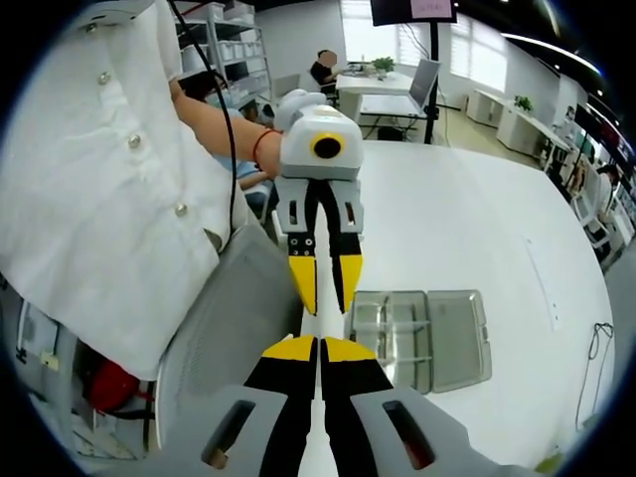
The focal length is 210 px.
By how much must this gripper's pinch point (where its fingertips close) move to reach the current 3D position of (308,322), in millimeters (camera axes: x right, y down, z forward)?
(-21, 67, 202)

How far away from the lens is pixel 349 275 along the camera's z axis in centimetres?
17.1

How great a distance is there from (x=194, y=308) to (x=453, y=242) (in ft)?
1.576

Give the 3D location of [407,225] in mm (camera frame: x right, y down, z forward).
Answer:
(196, -40, 433)

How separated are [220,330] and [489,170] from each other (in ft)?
2.996

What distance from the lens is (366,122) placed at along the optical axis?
2314mm

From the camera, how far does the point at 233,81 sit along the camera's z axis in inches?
84.69

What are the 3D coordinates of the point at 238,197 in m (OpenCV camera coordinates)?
(-0.108, -0.062, 0.264)

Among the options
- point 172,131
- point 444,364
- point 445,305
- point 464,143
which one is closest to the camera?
point 172,131

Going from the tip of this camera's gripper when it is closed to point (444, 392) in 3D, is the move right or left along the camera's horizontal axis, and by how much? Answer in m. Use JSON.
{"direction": "right", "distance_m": 0.168}

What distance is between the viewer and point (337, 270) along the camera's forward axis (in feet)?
0.572

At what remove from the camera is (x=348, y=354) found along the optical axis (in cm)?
8.6

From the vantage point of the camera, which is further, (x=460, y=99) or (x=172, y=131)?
(x=460, y=99)

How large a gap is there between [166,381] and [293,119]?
11.65 inches

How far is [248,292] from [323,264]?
0.523 feet

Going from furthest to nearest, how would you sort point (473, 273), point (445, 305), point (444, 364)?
point (473, 273), point (445, 305), point (444, 364)

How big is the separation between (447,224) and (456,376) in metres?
0.334

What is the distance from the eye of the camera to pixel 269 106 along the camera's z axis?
2.264m

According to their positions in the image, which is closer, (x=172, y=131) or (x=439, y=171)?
(x=172, y=131)

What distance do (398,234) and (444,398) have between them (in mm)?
334

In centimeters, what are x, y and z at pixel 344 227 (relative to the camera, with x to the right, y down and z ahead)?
(2.3, -1.5, 18.5)

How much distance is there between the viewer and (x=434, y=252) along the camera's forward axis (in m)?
0.381

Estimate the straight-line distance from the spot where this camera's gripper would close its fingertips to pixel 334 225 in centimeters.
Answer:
10.7

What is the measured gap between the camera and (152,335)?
14.6 centimetres

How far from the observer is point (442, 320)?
0.273m

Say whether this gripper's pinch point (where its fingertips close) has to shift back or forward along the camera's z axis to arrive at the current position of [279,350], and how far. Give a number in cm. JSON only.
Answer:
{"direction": "back", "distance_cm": 3.9}

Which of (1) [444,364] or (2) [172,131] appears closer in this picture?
(2) [172,131]
